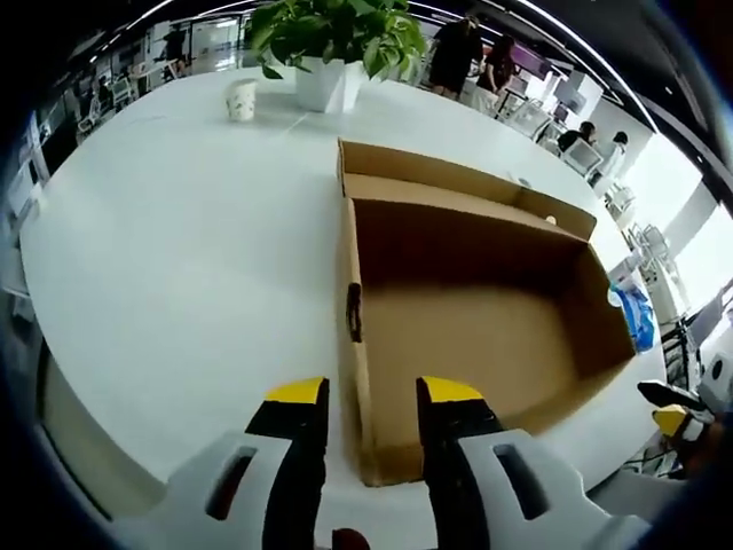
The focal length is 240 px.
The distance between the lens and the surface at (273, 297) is 8 inches.
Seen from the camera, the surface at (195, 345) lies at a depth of 6 inches.
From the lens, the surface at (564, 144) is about 78 inches away.
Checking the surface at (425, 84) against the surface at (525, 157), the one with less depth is the surface at (525, 157).
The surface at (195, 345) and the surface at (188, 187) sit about 9 inches from each other.
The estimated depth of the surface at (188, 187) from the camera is 9 inches.
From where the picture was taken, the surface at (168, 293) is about 6 inches away.
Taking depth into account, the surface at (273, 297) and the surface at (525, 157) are 30 inches apart.
